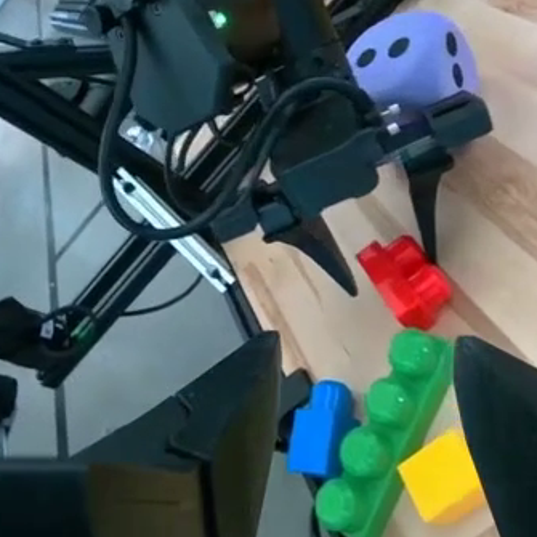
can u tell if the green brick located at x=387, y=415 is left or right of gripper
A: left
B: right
B
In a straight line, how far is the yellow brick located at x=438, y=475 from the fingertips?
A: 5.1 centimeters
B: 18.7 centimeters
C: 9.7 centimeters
B
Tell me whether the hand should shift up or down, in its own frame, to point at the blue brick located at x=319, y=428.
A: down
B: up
A
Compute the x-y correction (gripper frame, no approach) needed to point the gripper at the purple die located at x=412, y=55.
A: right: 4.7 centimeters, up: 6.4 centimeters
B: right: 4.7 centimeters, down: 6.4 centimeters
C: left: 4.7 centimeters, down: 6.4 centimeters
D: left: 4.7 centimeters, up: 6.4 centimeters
A
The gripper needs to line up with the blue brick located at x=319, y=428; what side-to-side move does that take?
left: 1.0 centimeters
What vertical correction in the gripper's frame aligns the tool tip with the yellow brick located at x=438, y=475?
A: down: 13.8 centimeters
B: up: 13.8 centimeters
A
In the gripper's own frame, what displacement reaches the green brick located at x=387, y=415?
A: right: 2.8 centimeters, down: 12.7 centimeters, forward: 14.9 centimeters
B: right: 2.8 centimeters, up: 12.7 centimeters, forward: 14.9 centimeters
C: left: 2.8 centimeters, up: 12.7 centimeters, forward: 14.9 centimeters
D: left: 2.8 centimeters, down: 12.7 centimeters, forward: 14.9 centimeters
A
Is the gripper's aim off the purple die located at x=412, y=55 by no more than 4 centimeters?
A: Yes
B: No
B
